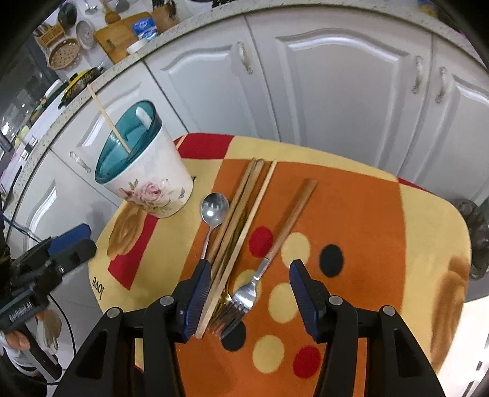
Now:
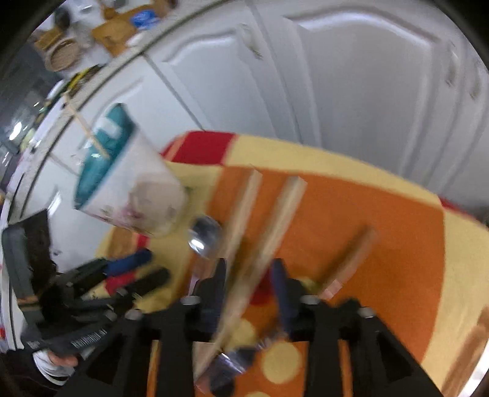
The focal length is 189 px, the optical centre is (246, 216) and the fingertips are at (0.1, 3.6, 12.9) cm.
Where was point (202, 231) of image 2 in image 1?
[213, 203]
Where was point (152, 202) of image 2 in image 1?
[169, 182]
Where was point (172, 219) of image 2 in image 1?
[182, 199]
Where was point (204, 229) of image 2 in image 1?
[214, 201]
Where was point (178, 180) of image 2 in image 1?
[186, 169]
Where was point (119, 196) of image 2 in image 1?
[146, 172]
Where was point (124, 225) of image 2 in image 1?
[143, 201]
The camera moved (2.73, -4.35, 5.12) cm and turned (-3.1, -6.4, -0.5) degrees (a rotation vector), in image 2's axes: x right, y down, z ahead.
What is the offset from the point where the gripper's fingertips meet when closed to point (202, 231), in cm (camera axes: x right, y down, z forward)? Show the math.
Same point in image 1: (213, 203)
Lens distortion: small
Without the rotation = (213, 203) rotated by (3.1, 6.4, 0.5) degrees = (234, 193)
Disparity in y = 193 - 231 = -38 px
Pixels from centre = 193 - 216 = -23 px
Depth = (focal length * move down - pixels from centre * move ahead) / disparity = (189 * (-4.35) - (-23) * 5.12) / (-38) = (-822.15 - (-117.76)) / (-38) = -704.39 / (-38) = 18.5 cm
Right of the camera = (x - centre x) * depth / focal length = (202 - 246) * 18.5 / 189 = -4.3 cm
Down from the camera = (y - centre y) * depth / focal length = (231 - 216) * 18.5 / 189 = 1.5 cm
Offset = (right, down, depth) - fingertips = (-4.3, 1.5, 18.5) - (0.1, 3.6, 12.9) = (-4.4, -2.1, 5.6) cm
Between the fingers? no
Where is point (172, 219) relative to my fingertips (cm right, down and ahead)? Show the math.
Same point in image 1: (182, 199)
Lens distortion: small
Without the rotation = (182, 199) rotated by (3.1, 6.4, 0.5) degrees = (205, 189)
Disparity in x = 205 - 172 = 33 px
Pixels from centre = 205 - 246 = -41 px
Depth = (focal length * move right - pixels from centre * move ahead) / disparity = (189 * 2.73 - (-41) * 5.12) / 33 = (515.97 - (-209.92)) / 33 = 725.89 / 33 = 22.0 cm
Right of the camera ~ -9.1 cm
Down from the camera ~ 0.4 cm
Offset = (right, down, depth) - fingertips = (-9.1, 0.4, 22.0) - (0.1, 3.6, 12.9) = (-9.2, -3.2, 9.1) cm
Between the fingers? no
